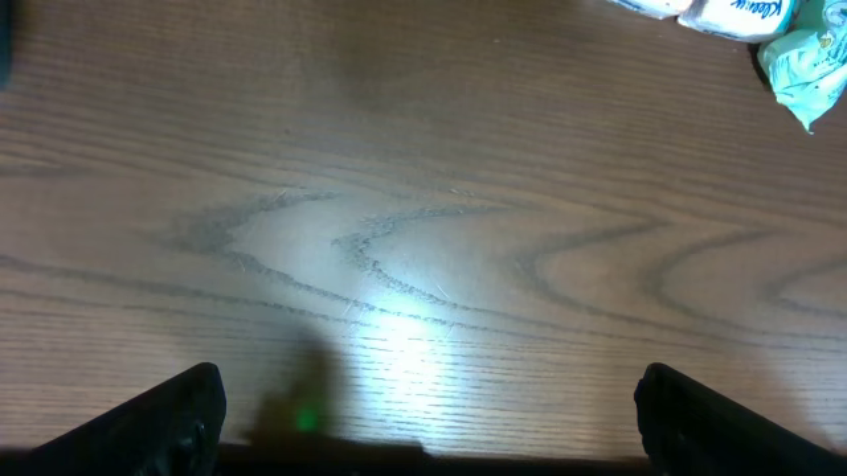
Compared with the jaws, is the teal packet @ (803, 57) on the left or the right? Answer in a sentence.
With respect to the fingers, the teal packet @ (803, 57) is located on the right.
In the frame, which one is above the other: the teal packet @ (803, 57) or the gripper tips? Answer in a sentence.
The teal packet @ (803, 57) appears above the gripper tips in the frame.
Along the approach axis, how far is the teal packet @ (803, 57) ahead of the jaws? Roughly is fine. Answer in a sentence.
For the fingertips to be even with the teal packet @ (803, 57), the arm must advance 20 cm.
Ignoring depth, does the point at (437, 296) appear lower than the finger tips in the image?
No.
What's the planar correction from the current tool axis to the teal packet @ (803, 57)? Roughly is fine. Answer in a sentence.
Aligning the claw with the teal packet @ (803, 57) in gripper coordinates takes 22 cm to the right and 6 cm up.
